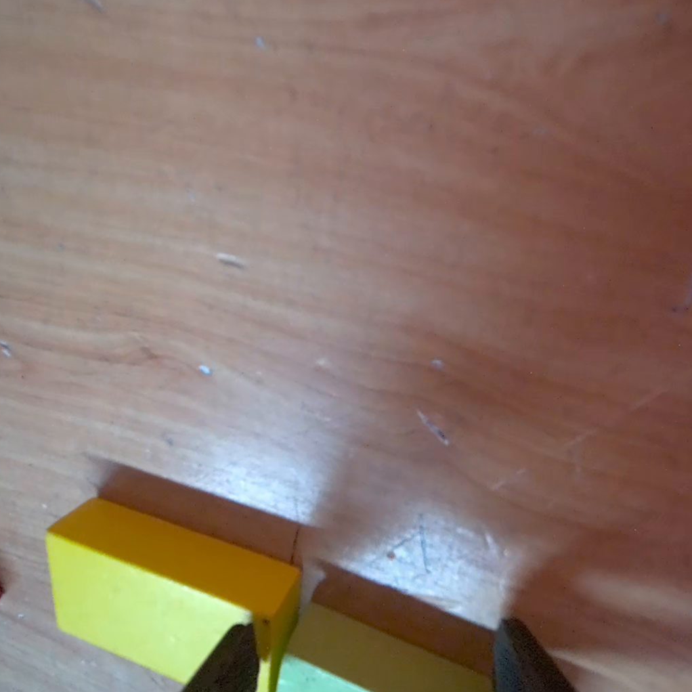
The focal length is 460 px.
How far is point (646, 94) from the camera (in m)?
0.065
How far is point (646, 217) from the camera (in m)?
0.069
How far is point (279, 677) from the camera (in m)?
0.101
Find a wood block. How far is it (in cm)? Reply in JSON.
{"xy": [154, 586], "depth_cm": 10.2}
